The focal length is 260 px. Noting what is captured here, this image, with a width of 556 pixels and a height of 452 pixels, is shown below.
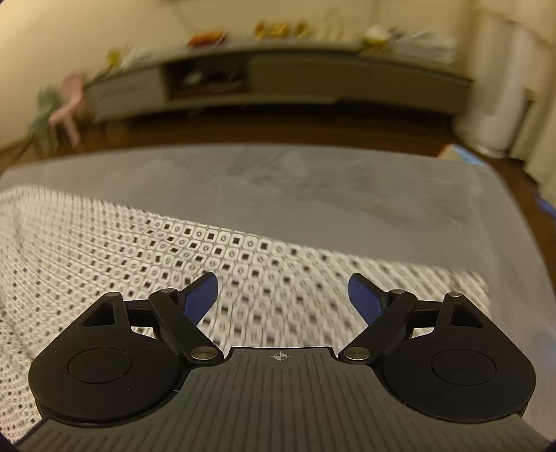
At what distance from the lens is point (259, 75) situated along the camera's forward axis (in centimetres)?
105.9

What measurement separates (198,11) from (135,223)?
1470 mm

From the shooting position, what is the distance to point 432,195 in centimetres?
26.4

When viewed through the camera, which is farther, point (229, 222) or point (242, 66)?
point (242, 66)

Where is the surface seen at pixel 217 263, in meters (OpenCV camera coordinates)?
(-0.056, 0.033, 0.216)

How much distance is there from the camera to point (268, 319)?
183mm

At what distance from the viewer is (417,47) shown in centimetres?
99.8

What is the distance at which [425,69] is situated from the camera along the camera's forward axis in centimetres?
92.5

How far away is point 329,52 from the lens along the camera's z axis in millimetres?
975

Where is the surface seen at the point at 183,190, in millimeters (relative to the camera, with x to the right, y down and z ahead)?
(-113, -39, 280)

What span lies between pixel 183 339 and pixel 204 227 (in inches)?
7.40

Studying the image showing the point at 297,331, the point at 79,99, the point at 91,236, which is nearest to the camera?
the point at 297,331

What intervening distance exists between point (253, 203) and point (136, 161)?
0.208m

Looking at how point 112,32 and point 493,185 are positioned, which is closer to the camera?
point 493,185

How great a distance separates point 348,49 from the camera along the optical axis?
0.942m

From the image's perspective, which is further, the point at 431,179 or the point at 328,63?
the point at 328,63

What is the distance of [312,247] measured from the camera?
0.737ft

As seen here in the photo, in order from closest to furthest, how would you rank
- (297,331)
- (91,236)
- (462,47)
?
1. (297,331)
2. (91,236)
3. (462,47)

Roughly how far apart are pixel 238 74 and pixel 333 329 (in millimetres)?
1408

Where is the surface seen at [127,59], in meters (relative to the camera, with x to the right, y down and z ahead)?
(-1.005, -1.068, 1.202)

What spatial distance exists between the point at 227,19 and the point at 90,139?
4.093 ft

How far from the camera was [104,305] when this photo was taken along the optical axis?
0.235 ft

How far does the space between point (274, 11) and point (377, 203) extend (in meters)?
1.386
